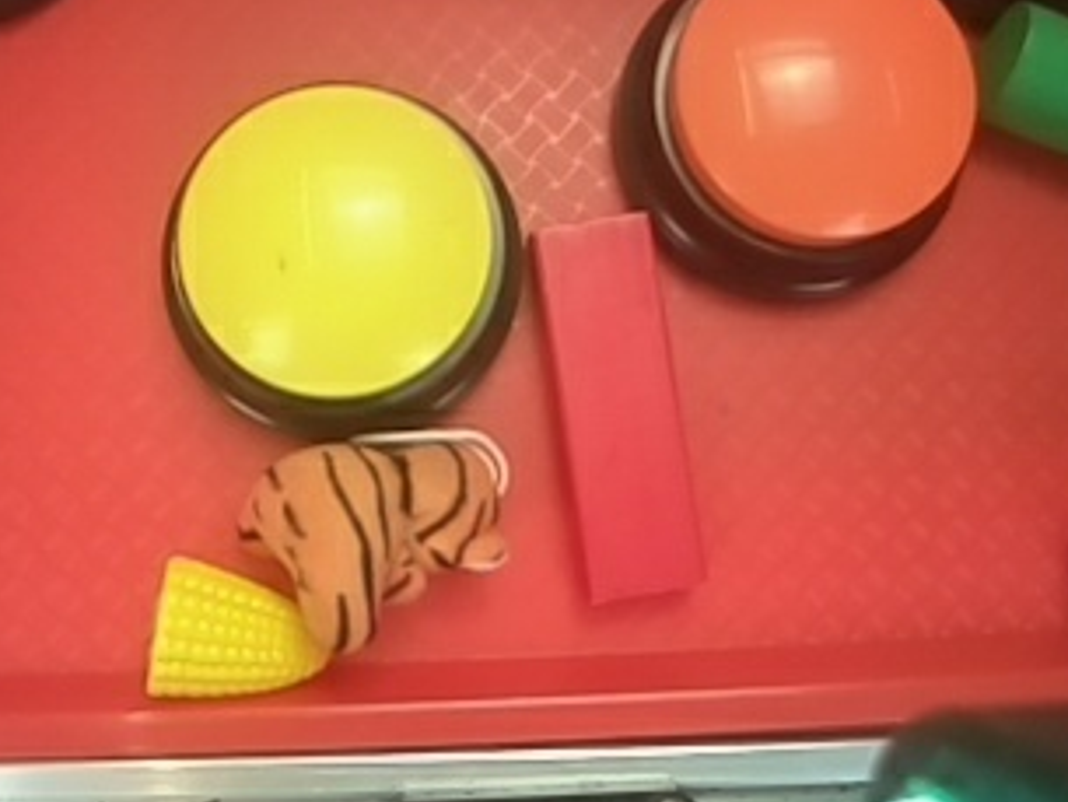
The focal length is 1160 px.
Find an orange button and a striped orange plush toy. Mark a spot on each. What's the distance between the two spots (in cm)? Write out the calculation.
Orange button: at (821, 96), depth ≈ 26.1 cm
Striped orange plush toy: at (372, 523), depth ≈ 25.5 cm
Offset across the image ≈ 14.1 cm
Depth offset = 26.1 - 25.5 = 0.6 cm
Distance = √(offset across the image² + depth offset²) = √(14.1² + 0.6²) = 14.1 cm
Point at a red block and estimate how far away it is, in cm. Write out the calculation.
Location: (618, 408)
Opposite edges: (590, 223), (648, 597)
Size in pixels = √((648 - 590)² + (597 - 223)²) = 378 px
Actual size ≈ 9.1 cm
Distance from the camera = focal length · actual size / size in pixels = 1160 · 9.1 / 378 = 27.9 cm
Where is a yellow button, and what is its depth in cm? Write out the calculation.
Location: (337, 250)
Opposite edges: (343, 85), (343, 436)
Size in pixels = 436 - 85 = 351 px
Actual size ≈ 8.0 cm
Distance from the camera = focal length · actual size / size in pixels = 1160 · 8.0 / 351 = 26.4 cm
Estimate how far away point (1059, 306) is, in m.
0.299
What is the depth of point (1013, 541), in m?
0.296
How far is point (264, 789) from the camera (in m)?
0.279
